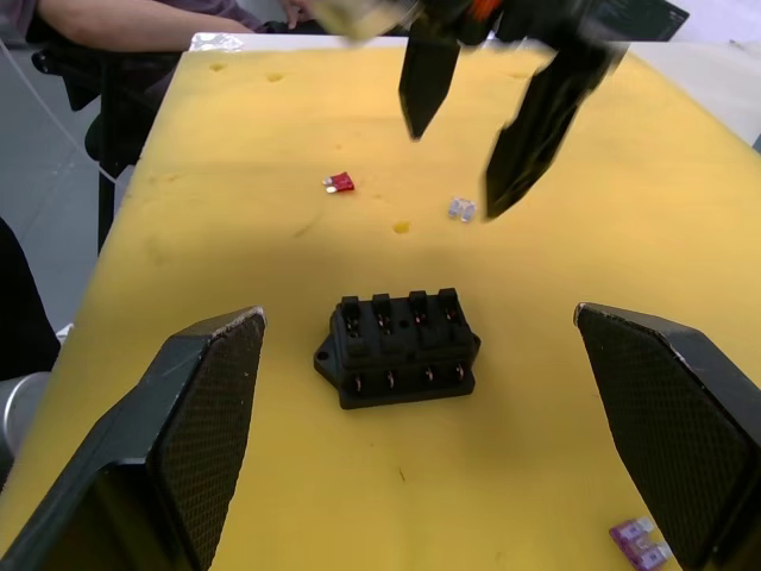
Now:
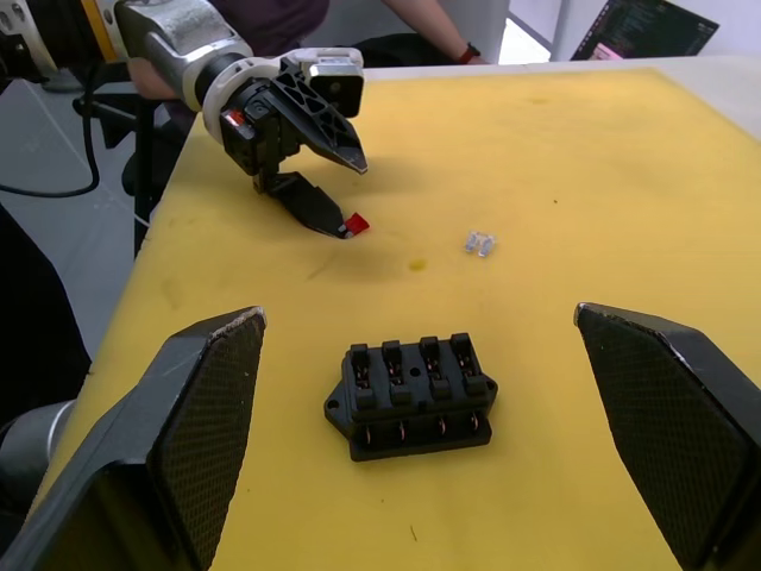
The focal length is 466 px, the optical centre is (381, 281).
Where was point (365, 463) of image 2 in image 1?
[355, 411]
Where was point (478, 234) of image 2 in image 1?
[461, 200]
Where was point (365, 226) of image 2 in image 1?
[351, 187]
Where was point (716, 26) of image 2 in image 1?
[686, 15]
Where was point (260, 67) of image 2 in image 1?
moved
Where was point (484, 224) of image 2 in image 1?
[467, 190]
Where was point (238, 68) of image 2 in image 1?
moved
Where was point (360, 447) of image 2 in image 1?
[350, 396]
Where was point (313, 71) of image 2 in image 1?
moved
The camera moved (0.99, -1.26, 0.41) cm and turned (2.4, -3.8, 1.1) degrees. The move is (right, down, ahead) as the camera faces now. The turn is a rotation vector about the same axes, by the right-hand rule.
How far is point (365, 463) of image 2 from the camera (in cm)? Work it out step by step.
In image 1: (355, 411)
Lens distortion: small
Without the rotation = (355, 411) rotated by (-2.4, 3.8, -1.1) degrees = (389, 432)
Parallax in y = 432 - 463 = -31 px
Pixels from centre = 432 - 281 = 151 px
Depth = (focal length · move down - pixels from centre · move ahead) / parallax = (466 · (-1.26) - 151 · 0.41) / (-31) = (-587.16 - 61.91) / (-31) = -649.07 / (-31) = 20.9 cm
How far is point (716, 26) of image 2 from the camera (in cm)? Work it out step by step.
In image 1: (686, 15)
Lens distortion: small
Without the rotation = (686, 15) rotated by (-2.4, 3.8, -1.1) degrees = (719, 23)
Parallax in x = 719 - 716 = 3 px, too small to triangulate
Estimated depth ≈ 92.1 cm
